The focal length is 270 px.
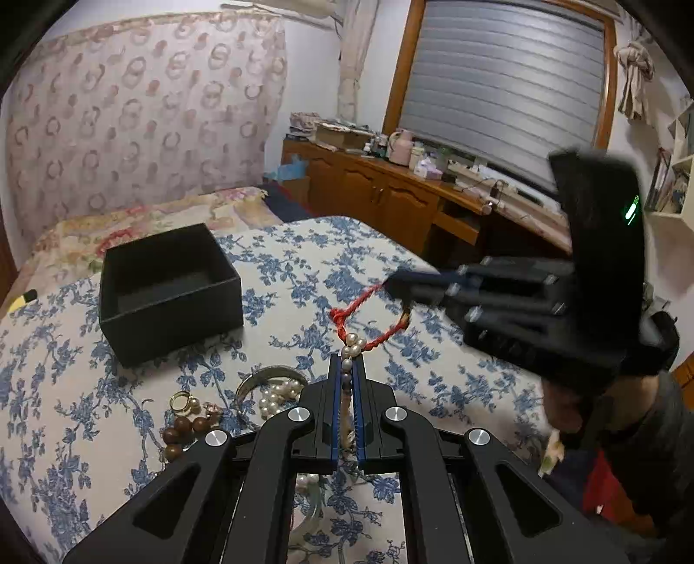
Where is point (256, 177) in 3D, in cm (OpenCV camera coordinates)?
(-75.6, -98.7, 199.3)

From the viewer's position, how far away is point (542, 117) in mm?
969

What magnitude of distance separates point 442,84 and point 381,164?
813 millimetres

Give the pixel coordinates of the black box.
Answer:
(169, 291)

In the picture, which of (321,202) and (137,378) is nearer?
(137,378)

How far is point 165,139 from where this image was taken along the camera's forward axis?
133.4 cm

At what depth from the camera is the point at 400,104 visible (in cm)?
160.9

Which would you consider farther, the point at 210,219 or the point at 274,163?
the point at 274,163

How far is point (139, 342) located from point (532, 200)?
67.46 inches

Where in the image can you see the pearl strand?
(347, 386)

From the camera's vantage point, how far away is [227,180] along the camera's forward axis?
73.21 inches

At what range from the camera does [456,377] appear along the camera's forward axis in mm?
240

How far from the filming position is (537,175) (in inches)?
45.39

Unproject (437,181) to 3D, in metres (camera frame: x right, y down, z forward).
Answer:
(0.515, -0.645, 1.353)

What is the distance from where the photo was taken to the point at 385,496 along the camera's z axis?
5.63 inches

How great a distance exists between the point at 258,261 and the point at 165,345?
175 mm

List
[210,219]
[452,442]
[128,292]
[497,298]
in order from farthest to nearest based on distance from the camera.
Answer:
[210,219], [128,292], [497,298], [452,442]

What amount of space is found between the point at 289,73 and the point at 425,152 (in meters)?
1.340

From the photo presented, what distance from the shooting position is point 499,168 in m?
1.317
